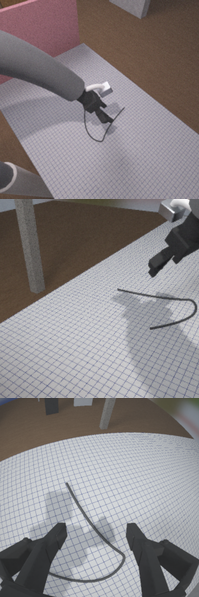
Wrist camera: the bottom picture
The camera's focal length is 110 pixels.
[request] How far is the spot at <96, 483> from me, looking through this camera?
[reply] Around 9.2 inches.
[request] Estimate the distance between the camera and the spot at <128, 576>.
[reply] Maybe 6.7 inches.
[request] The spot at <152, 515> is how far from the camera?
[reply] Maybe 8.9 inches.
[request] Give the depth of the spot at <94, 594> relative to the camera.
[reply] Approximately 5.8 inches.
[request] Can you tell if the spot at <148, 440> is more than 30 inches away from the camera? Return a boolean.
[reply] False
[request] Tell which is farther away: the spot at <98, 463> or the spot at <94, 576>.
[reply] I think the spot at <98, 463>.
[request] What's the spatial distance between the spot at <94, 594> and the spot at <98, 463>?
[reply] Best guess: 10.8 inches.
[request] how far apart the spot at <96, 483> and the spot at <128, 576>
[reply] approx 7.8 inches
